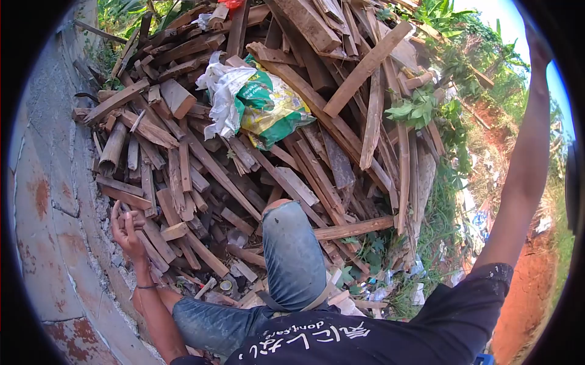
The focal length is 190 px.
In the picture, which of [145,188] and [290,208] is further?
[145,188]

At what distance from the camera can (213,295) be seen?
723mm

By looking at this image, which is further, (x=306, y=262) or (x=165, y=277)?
(x=165, y=277)

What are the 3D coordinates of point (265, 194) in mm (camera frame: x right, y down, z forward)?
(-210, 51, 1308)

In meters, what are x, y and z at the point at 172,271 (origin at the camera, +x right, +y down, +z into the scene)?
(-0.651, 0.447, 0.758)

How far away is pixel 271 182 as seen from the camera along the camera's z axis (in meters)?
0.958

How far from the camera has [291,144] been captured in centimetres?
87.5

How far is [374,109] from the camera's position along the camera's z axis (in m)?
0.612

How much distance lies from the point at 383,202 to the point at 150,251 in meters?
1.599

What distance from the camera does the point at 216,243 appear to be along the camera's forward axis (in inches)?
46.10

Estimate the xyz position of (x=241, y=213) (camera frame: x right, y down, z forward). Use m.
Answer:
(-0.348, 0.166, 1.178)

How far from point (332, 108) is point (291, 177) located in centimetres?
39.6

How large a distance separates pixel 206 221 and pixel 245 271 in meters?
0.409

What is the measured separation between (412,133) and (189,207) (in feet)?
4.322

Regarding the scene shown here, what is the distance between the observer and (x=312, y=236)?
0.405m

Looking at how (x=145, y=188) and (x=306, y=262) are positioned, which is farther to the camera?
(x=145, y=188)

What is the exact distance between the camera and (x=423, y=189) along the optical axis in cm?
95.2

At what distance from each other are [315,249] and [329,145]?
557 mm

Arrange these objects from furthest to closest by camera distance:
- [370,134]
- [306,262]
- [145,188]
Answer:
1. [145,188]
2. [370,134]
3. [306,262]

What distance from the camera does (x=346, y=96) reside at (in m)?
0.642

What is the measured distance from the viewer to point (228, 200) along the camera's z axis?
3.753ft

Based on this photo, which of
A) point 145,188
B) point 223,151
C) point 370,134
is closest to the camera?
point 370,134

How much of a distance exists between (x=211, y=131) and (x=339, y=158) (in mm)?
566
